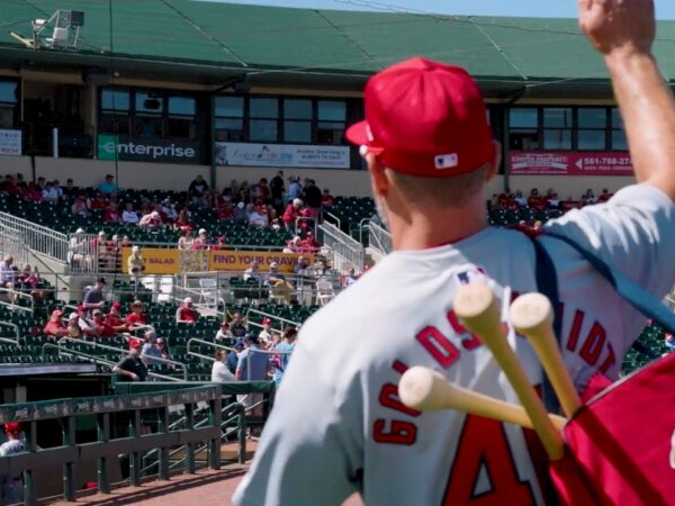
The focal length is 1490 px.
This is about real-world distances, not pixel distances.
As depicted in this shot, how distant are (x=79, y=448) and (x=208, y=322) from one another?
486 inches

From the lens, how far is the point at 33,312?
24.3 meters

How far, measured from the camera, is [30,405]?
1320cm

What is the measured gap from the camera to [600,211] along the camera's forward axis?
2.48 meters

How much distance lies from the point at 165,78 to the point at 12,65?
4159 mm

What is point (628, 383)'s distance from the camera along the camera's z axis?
2.13 metres

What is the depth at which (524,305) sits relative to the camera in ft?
6.54

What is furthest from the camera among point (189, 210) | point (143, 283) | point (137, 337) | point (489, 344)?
point (189, 210)

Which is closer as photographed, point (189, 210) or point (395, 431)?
point (395, 431)

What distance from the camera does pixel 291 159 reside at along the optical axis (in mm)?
40424

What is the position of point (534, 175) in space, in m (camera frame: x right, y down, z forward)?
(5.59, -2.18, 42.21)

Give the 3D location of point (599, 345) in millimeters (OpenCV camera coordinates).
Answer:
(419, 149, 2387)

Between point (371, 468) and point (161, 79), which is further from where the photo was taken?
point (161, 79)

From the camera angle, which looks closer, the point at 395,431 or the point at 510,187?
the point at 395,431

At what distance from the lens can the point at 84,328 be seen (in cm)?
2309

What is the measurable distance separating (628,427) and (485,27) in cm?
4303

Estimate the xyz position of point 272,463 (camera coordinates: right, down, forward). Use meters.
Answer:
(-0.10, 0.33, 2.31)

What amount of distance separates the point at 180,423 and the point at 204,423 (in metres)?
0.41

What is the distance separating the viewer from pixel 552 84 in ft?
130

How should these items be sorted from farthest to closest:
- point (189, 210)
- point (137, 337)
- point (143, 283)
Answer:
point (189, 210) > point (143, 283) > point (137, 337)

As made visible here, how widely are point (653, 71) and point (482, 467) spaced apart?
2.52 ft

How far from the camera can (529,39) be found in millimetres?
43460

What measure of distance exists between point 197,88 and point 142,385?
72.9 ft
